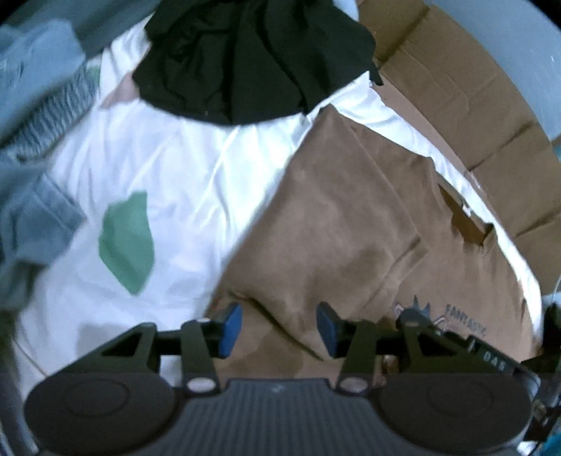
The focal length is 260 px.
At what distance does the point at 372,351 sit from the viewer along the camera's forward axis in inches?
2.87

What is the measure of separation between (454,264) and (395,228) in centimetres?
12.2

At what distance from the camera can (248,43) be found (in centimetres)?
19.4

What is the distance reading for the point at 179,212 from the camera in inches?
7.16

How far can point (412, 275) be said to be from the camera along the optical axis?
25.7 centimetres

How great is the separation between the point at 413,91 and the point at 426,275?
39.8cm

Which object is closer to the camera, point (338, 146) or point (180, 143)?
point (180, 143)

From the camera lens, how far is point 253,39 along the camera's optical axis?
0.635 ft

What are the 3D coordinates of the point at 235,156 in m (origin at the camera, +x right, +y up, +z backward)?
(-0.037, 0.075, -0.211)

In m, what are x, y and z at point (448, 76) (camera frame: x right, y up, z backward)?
(0.326, 0.323, -0.341)

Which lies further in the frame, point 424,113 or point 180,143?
point 424,113

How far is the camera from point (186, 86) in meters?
0.196

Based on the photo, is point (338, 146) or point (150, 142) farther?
point (338, 146)

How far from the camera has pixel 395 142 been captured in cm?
30.6

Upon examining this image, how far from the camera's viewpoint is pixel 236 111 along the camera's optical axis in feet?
0.667

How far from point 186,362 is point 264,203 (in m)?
0.158

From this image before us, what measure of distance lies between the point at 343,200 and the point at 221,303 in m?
0.144

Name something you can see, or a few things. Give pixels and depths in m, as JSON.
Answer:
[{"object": "brown T-shirt", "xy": [333, 225], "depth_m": 0.227}, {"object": "white bed sheet", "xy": [182, 168], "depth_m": 0.192}]
